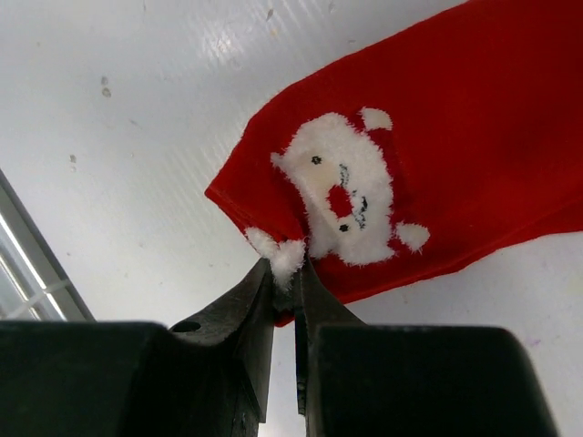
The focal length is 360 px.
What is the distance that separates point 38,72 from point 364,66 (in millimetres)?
156

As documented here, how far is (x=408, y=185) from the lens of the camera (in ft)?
0.41

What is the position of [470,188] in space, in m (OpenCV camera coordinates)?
(0.059, -0.010, 0.121)

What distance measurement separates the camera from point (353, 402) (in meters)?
0.03

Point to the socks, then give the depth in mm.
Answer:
[455,154], 120 mm

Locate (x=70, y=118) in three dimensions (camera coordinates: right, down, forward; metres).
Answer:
(-0.110, -0.047, 0.170)

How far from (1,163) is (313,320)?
0.20 meters

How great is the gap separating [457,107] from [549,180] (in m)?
0.04

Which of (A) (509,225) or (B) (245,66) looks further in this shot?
(B) (245,66)

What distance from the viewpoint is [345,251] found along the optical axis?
0.444ft

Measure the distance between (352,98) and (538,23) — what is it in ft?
0.20

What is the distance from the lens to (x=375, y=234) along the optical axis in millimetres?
132

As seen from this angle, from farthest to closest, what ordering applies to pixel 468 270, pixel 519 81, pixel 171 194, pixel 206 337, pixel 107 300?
pixel 107 300 → pixel 171 194 → pixel 468 270 → pixel 519 81 → pixel 206 337

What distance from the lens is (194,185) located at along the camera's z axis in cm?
15.9

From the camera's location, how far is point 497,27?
0.11 metres

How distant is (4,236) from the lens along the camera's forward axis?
19.6 cm

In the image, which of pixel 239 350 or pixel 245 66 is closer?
pixel 239 350

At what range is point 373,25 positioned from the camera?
0.415 feet
